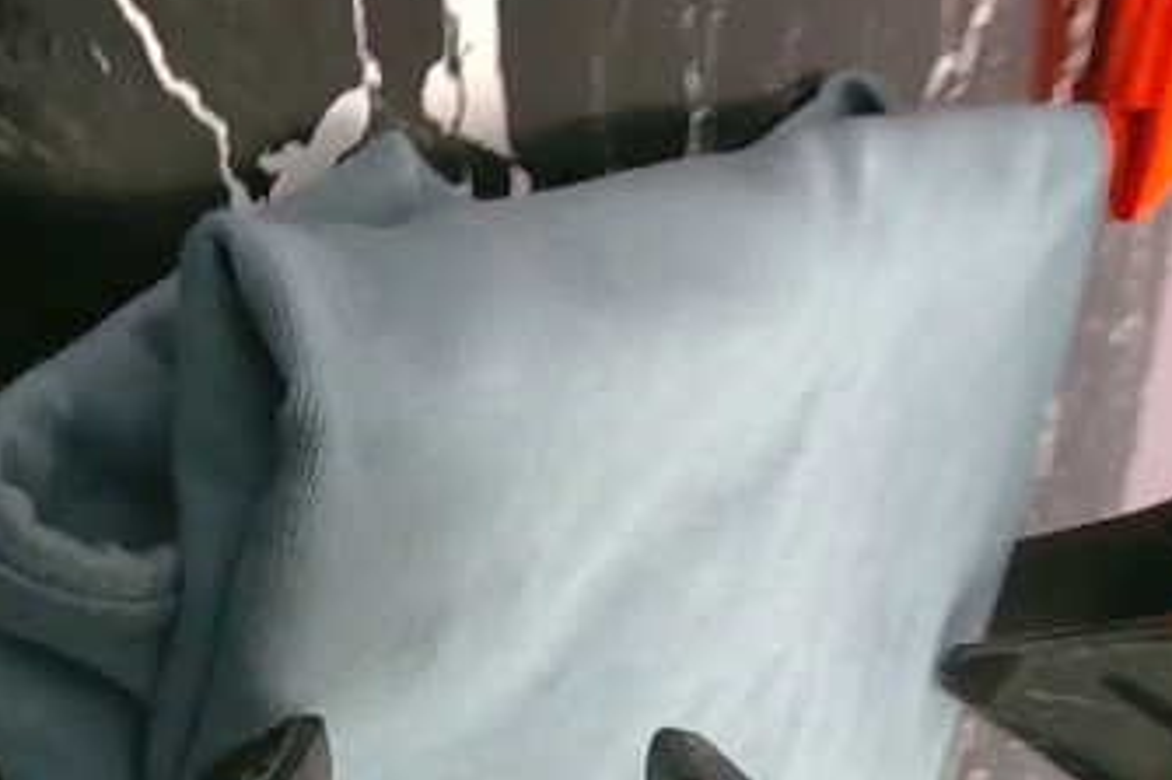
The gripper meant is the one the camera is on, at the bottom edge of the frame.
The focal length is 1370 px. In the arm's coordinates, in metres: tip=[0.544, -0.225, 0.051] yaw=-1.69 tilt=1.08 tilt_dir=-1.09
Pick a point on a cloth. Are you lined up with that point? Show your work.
Cloth: pixel (512, 487)
Spot straight below the gripper: (397, 722)
Gap right in the picture ≈ 0.012 m
Gap up in the picture ≈ 0.026 m
Picture right, in the arm's axes = (cos(yaw), sin(yaw)) = (cos(-1.69), sin(-1.69)) = (-0.119, -0.993)
Picture up, in the arm's axes = (-sin(yaw), cos(yaw)) = (0.993, -0.119)
Move = gap right × picture right + gap up × picture up = 0.012 × (-0.119, -0.993) + 0.026 × (0.993, -0.119) = (0.024, -0.015) m
Goal = tip + move = (0.544, -0.225) + (0.024, -0.015) = (0.568, -0.240) m
Length of the move = √(0.024² + (-0.015)²) = 0.028 m
Lined up (within 0.02 m)? 0.028 ≥ 0.02, so no
